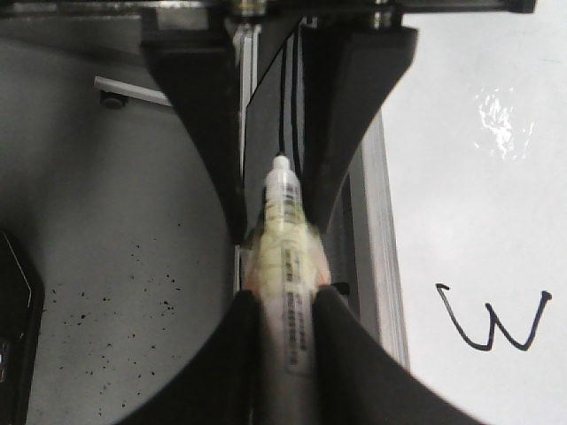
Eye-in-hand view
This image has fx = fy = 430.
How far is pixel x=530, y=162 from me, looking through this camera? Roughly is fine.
12 inches
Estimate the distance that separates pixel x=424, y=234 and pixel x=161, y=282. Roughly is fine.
34 inches
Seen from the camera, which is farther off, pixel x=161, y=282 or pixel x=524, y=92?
Pixel x=161, y=282
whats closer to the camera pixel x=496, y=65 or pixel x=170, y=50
Pixel x=170, y=50
